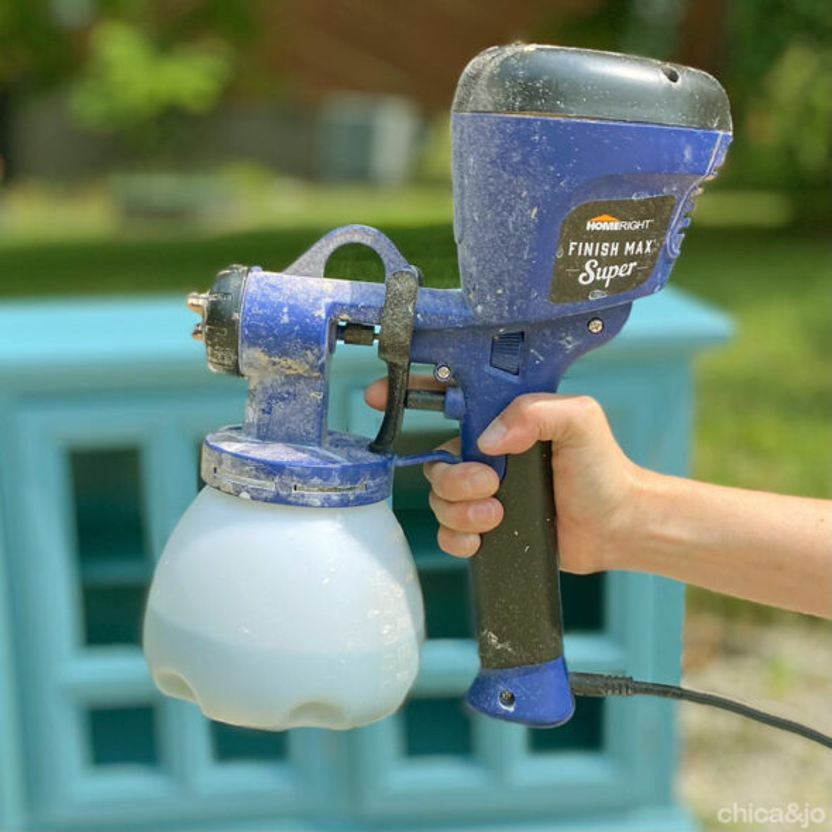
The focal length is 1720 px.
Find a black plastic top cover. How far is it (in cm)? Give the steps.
Position in the image: (591, 86)
Opposite edges: (461, 78), (726, 100)
Span in pixels = √((726 − 461)² + (100 − 78)²) = 266 px
Actual span ≈ 11.6 cm
Depth = focal length × actual span ÷ span in pixels = 1720 × 11.6 ÷ 266 = 75.0 cm
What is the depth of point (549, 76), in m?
0.745
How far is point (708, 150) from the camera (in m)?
0.779
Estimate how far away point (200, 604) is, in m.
0.800
